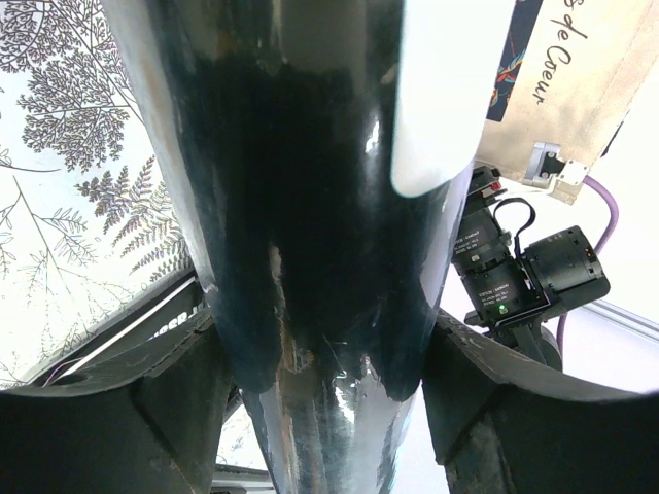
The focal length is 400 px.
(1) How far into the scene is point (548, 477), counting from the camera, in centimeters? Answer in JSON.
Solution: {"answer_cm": 6.1}
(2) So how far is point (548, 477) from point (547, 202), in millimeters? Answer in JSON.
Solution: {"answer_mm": 849}
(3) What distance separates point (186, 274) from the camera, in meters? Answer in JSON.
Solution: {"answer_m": 0.341}
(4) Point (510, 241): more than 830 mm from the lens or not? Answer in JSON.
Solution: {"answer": false}
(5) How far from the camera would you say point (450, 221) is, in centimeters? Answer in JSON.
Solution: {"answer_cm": 8.6}
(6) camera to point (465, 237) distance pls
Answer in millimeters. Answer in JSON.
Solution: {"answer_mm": 395}
